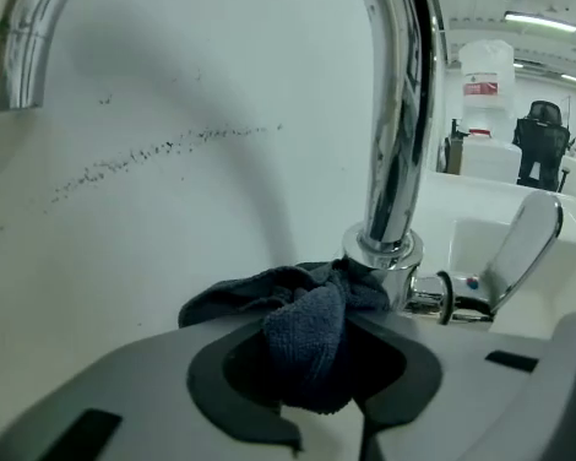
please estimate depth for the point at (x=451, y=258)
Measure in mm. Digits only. 288
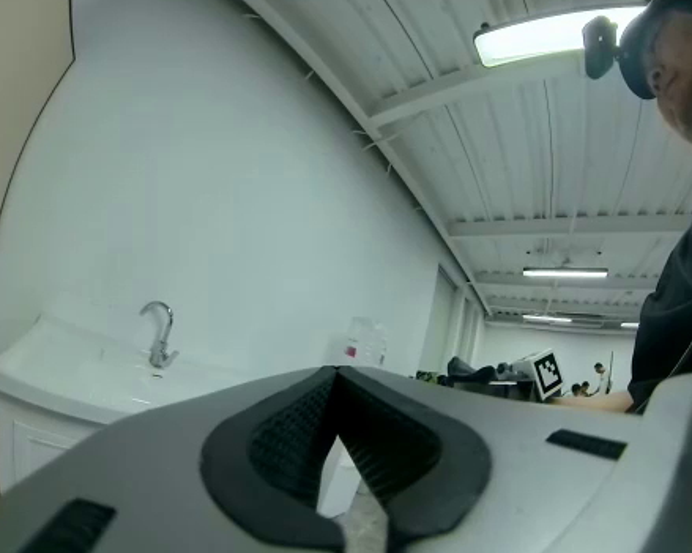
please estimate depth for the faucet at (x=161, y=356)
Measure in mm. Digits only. 871
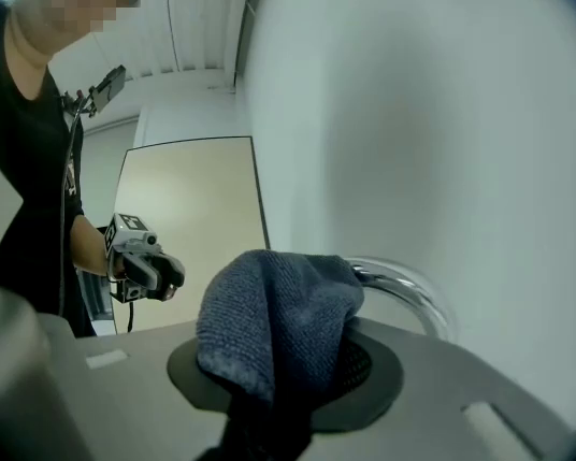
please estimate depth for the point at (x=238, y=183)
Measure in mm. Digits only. 956
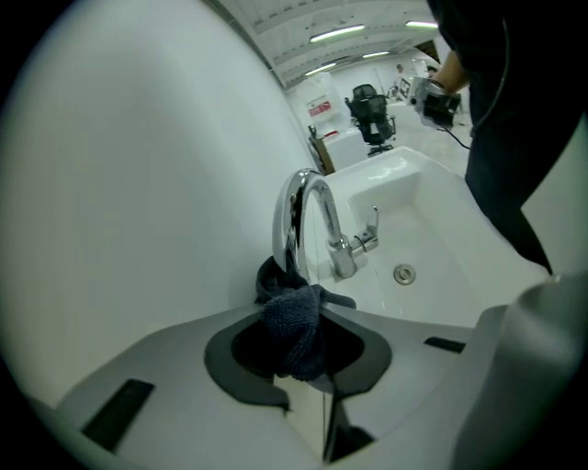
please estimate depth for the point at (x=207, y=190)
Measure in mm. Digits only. 121
